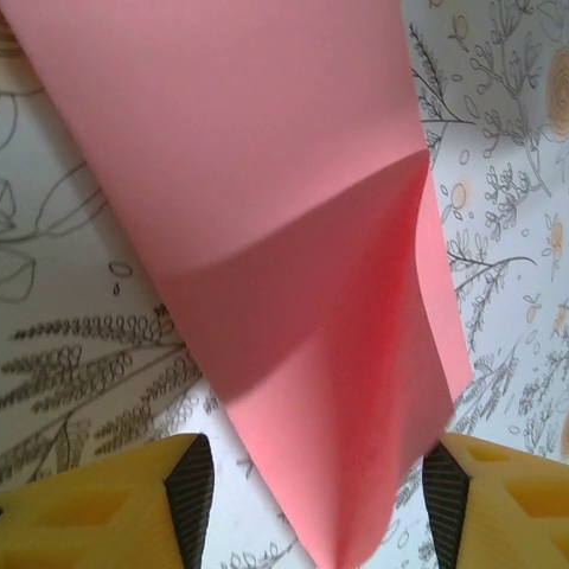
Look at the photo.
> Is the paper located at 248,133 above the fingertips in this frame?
Yes.
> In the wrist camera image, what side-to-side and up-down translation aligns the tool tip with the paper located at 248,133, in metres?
Move 0.015m to the left and 0.058m up.
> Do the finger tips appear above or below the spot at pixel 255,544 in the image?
The finger tips appear above the spot at pixel 255,544 in the image.
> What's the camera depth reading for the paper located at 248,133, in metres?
0.101m or so.
